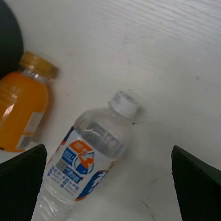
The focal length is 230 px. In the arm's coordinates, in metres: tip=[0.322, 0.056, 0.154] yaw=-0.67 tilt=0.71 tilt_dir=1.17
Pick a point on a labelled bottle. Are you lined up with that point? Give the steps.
Labelled bottle: at (80, 167)
Going straight down, the gripper lands at: (138, 115)
Error right in the picture ≈ -0.054 m
Error up in the picture ≈ -0.051 m
Picture right, in the arm's axes = (cos(yaw), sin(yaw)) = (cos(-0.67), sin(-0.67)) = (0.784, -0.621)
Picture up, in the arm's axes = (-sin(yaw), cos(yaw)) = (0.621, 0.784)
Move = error right × picture right + error up × picture up = -0.054 × (0.784, -0.621) + (-0.051) × (0.621, 0.784) = (-0.074, -0.006) m
Target = tip + move = (0.322, 0.056) + (-0.074, -0.006) = (0.248, 0.050) m
Distance to move = √((-0.074)² + (-0.006)²) = 0.074 m
Lined up (within 0.02 m)? 0.074 ≥ 0.02, so no
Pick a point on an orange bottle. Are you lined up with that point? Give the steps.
Orange bottle: at (15, 112)
Going straight down, the gripper lands at: (138, 115)
Error right in the picture ≈ -0.132 m
Error up in the picture ≈ 0.007 m
Picture right, in the arm's axes = (cos(yaw), sin(yaw)) = (cos(-0.67), sin(-0.67)) = (0.784, -0.621)
Picture up, in the arm's axes = (-sin(yaw), cos(yaw)) = (0.621, 0.784)
Move = error right × picture right + error up × picture up = -0.132 × (0.784, -0.621) + 0.007 × (0.621, 0.784) = (-0.099, 0.087) m
Target = tip + move = (0.322, 0.056) + (-0.099, 0.087) = (0.223, 0.143) m
Distance to move = √((-0.099)² + 0.087²) = 0.132 m
Lined up (within 0.02 m)? 0.132 ≥ 0.02, so no
